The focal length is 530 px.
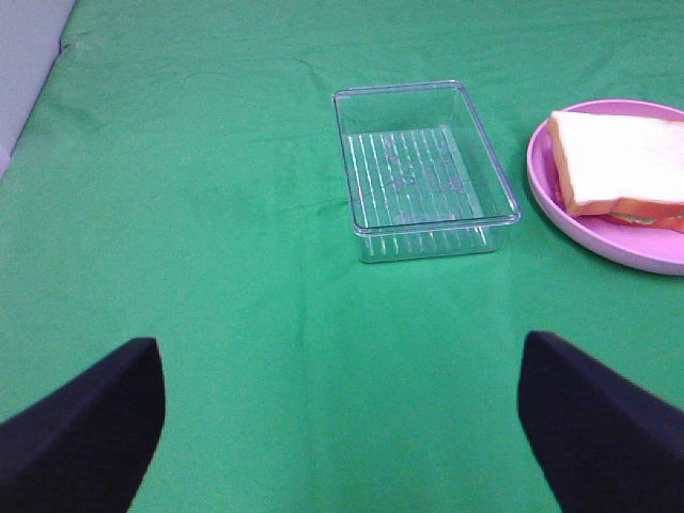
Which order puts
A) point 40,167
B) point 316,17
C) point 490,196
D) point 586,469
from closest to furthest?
point 586,469, point 490,196, point 40,167, point 316,17

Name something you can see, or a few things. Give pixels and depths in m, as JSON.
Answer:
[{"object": "sandwich", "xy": [626, 162], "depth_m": 0.457}]

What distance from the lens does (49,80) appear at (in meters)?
0.625

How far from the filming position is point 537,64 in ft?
2.095

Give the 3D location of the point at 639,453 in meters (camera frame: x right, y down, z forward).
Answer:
(0.044, 0.033, 0.079)

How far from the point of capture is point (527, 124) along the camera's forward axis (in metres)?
0.566

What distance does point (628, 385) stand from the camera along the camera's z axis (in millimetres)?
92

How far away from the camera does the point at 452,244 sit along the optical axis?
44.2cm

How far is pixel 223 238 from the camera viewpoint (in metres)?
0.466

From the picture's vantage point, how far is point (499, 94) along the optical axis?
60.1 cm

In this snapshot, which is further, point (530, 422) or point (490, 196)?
point (490, 196)

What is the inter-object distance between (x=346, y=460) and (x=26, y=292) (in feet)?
0.952

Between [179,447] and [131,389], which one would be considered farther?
[179,447]

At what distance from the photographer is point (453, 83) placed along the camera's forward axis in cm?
53.4

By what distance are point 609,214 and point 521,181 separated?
8.6 centimetres

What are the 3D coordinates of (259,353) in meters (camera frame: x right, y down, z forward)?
(-0.060, 0.090, 0.394)

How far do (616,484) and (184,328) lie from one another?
0.364 m

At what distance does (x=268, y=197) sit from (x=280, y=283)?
10.1 centimetres
